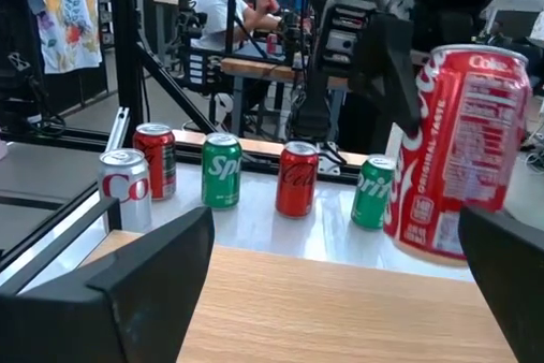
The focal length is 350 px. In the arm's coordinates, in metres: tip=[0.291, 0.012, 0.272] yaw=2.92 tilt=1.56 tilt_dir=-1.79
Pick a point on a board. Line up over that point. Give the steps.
Board: at (317, 298)
Spot straight below the gripper: below the image
Offset right in the image ~ 0.015 m
Offset up in the image ~ 0.111 m
Image right, in the arm's axes = (cos(yaw), sin(yaw)) = (cos(2.92), sin(2.92)) = (-0.976, 0.220)
Image up, in the arm's axes = (-sin(yaw), cos(yaw)) = (-0.220, -0.976)
Move = offset right * image right + offset up * image up = 0.015 * (-0.976, 0.220) + 0.111 * (-0.220, -0.976) = (-0.039, -0.105) m
New position = tip + move = (0.291, 0.012) + (-0.039, -0.105) = (0.252, -0.093) m
Length of the move = sqrt((-0.039)**2 + (-0.105)**2) = 0.112 m
Lined up before moving (within 0.02 m)? 0.112 >= 0.02, so no
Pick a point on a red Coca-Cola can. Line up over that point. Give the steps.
Red Coca-Cola can: at (461, 153)
Spot straight below the gripper: below the image
Offset right in the image ~ 0.077 m
Offset up in the image ~ 0.090 m
Image right, in the arm's axes = (cos(yaw), sin(yaw)) = (cos(2.92), sin(2.92)) = (-0.976, 0.220)
Image up, in the arm's axes = (-sin(yaw), cos(yaw)) = (-0.220, -0.976)
Move = offset right * image right + offset up * image up = 0.077 * (-0.976, 0.220) + 0.090 * (-0.220, -0.976) = (-0.095, -0.071) m
New position = tip + move = (0.291, 0.012) + (-0.095, -0.071) = (0.196, -0.059) m
Length of the move = sqrt((-0.095)**2 + (-0.071)**2) = 0.119 m
Lined up before moving (within 0.02 m)? 0.119 >= 0.02, so no
